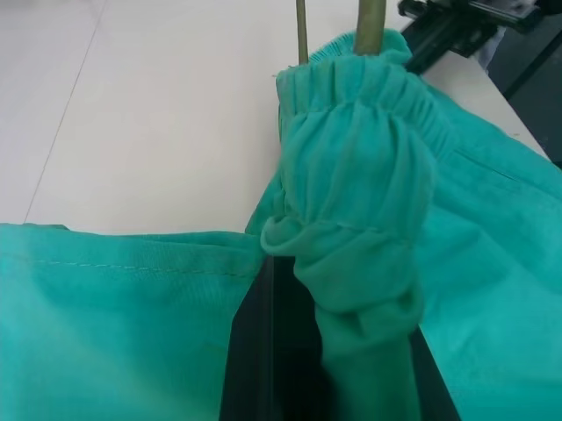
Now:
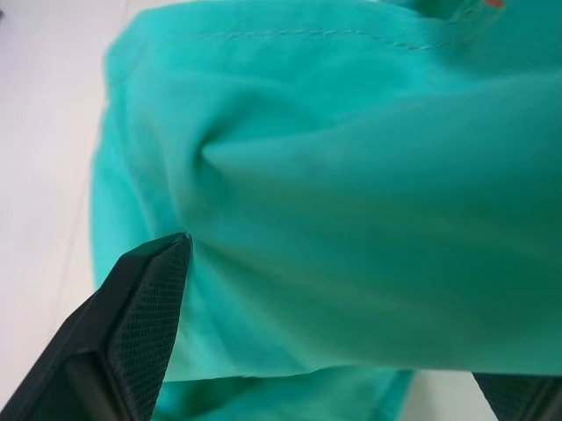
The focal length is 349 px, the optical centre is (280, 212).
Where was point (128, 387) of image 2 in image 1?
on the gripper
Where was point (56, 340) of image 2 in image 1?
on the gripper
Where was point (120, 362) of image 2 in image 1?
on the gripper
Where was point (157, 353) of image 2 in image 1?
on the gripper
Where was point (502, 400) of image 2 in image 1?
on the gripper
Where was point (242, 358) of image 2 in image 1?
out of view
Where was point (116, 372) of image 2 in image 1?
on the gripper
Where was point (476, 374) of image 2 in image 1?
on the gripper
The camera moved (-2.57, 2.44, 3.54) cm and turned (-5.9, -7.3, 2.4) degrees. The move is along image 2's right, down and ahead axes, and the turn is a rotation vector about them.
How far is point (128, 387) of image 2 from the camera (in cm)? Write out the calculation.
In image 1: it moves with the camera, so can't triangulate
Depth by eye ≈ 6.3 cm
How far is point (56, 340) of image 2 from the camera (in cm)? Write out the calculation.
In image 1: it moves with the camera, so can't triangulate
Depth by eye ≈ 6.0 cm
